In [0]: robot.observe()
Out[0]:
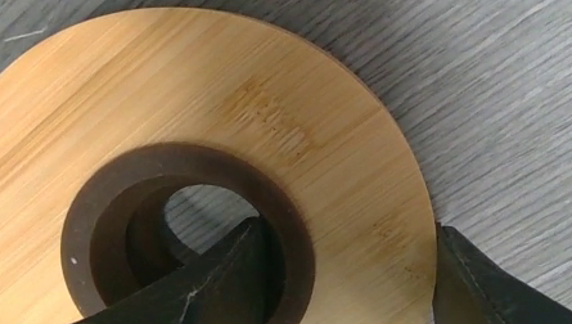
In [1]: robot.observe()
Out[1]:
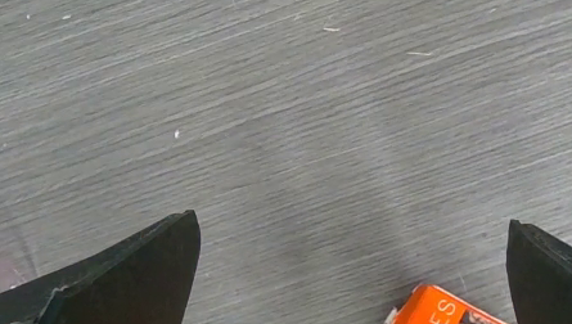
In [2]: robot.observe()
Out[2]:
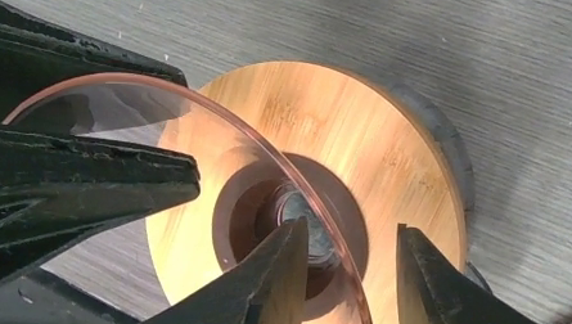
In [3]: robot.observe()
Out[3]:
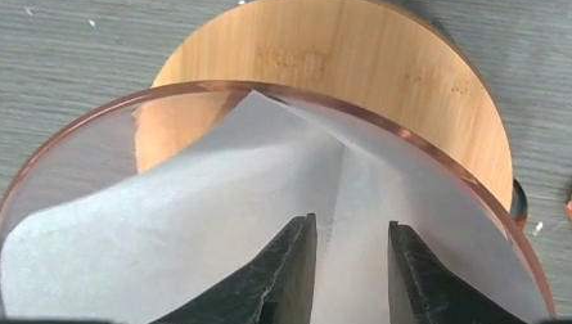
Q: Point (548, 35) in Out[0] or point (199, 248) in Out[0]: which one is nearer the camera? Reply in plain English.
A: Between point (548, 35) in Out[0] and point (199, 248) in Out[0], the one closer to the camera is point (548, 35) in Out[0].
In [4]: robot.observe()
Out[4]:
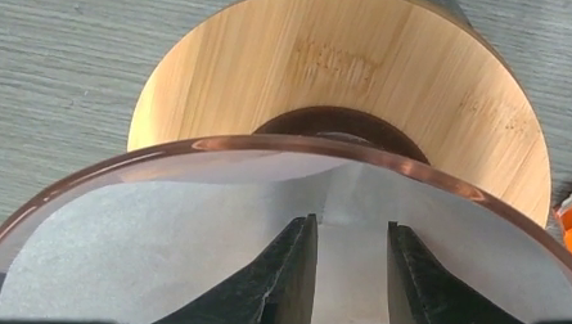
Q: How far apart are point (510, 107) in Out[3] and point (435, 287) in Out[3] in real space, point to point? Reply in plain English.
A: The distance separating point (510, 107) in Out[3] and point (435, 287) in Out[3] is roughly 18.7 cm.
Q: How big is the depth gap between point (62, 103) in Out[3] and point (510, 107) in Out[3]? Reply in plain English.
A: The distance from the camera to point (62, 103) in Out[3] exceeds that to point (510, 107) in Out[3] by 6.7 cm.
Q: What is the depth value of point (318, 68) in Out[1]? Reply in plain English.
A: Point (318, 68) in Out[1] appears at a camera distance of 28.7 cm.
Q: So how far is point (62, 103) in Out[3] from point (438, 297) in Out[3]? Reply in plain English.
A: The Euclidean distance from point (62, 103) in Out[3] to point (438, 297) in Out[3] measures 28.0 cm.
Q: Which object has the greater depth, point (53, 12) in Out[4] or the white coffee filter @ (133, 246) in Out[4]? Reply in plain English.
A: When point (53, 12) in Out[4] and the white coffee filter @ (133, 246) in Out[4] are compared by camera distance, the farther is point (53, 12) in Out[4].
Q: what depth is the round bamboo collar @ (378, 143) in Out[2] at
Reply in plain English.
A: The z-distance from the camera to the round bamboo collar @ (378, 143) in Out[2] is 17.1 cm.
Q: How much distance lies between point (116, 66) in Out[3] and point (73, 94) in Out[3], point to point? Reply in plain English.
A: Measured point to point, point (116, 66) in Out[3] and point (73, 94) in Out[3] are 3.3 cm apart.
